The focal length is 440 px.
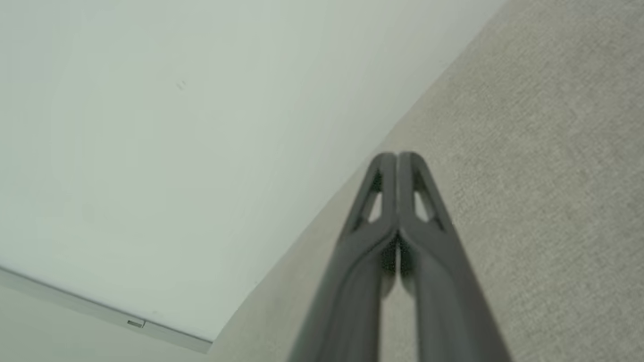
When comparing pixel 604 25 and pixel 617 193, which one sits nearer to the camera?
pixel 617 193

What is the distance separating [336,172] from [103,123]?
0.409 meters

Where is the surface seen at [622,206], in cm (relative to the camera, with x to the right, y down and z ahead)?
(13.5, 1.3, 18.1)

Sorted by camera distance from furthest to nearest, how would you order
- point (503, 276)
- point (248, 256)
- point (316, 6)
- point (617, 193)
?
1. point (248, 256)
2. point (316, 6)
3. point (503, 276)
4. point (617, 193)

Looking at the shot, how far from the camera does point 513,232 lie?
0.234 m

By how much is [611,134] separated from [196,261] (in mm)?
925

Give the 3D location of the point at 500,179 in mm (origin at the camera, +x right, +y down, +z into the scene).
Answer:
(112, -1, 264)

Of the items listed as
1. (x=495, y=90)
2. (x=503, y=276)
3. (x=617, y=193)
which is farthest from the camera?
(x=495, y=90)

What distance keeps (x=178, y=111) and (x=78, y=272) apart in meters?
0.546

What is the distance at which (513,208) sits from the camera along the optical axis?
24.2cm

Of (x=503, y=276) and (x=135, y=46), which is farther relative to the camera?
(x=135, y=46)

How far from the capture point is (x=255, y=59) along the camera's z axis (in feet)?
2.241

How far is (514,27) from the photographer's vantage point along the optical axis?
35.4cm

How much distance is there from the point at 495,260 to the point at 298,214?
65.2 centimetres

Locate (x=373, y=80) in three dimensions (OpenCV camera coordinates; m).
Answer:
(0.079, -0.157, 0.670)

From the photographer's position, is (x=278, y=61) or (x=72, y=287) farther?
(x=72, y=287)

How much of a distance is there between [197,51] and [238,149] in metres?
0.184

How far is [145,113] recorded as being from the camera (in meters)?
0.780

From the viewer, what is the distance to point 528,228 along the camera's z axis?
0.226 metres

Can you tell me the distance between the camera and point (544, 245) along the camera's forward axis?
0.693 ft

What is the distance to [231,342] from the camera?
68.1 centimetres

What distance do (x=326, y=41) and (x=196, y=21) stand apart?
193 mm

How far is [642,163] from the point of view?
0.591ft
